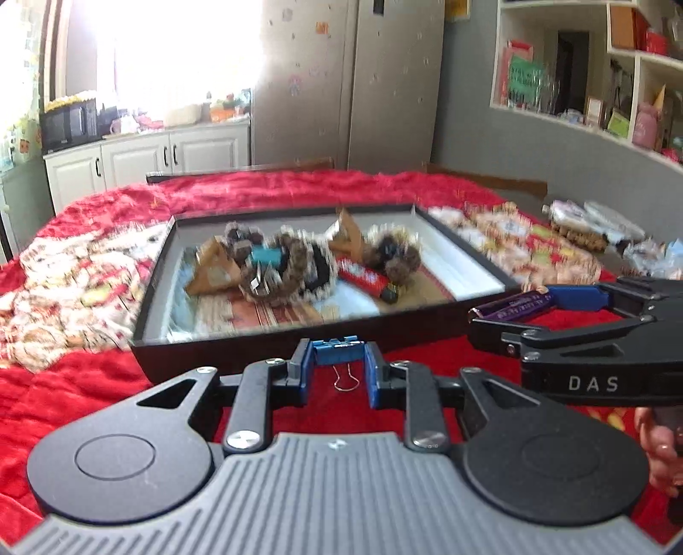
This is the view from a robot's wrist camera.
From the lens, the red lighter at pixel (363, 278) is about 29.6 cm away.
From the lens, the black tray at pixel (239, 354) is about 19.2 cm away.
From the lens, the patterned cloth at pixel (72, 273) is about 28.9 cm away.
From the lens, the bottle at pixel (598, 222) is about 59.9 cm away.
From the lens, the blue binder clip at pixel (337, 348) is about 13.6 cm away.
